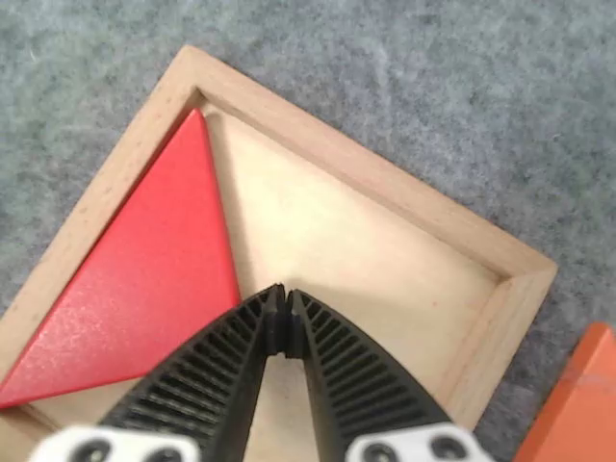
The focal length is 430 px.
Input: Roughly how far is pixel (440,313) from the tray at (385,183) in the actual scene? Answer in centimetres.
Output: 4.5 centimetres
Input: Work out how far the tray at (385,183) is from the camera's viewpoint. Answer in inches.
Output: 5.3 inches
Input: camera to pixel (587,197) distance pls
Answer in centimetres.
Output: 13.7 centimetres
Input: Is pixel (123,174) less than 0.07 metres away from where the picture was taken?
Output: no
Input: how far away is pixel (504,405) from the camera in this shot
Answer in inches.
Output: 5.3 inches
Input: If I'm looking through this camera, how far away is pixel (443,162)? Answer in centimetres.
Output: 13.9 centimetres
